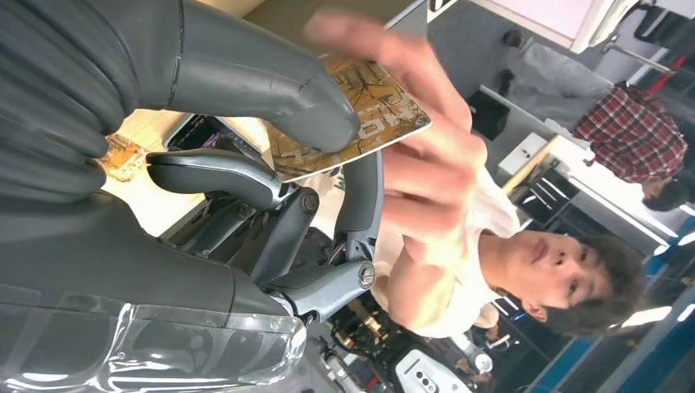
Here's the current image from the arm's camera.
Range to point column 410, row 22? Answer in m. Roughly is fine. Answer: 0.31 m.
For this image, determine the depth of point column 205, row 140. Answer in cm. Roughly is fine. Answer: 51 cm.
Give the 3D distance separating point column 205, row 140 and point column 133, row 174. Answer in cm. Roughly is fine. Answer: 11 cm.
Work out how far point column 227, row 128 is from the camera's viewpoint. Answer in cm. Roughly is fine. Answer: 52 cm.
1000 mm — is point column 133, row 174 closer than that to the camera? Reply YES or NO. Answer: YES.
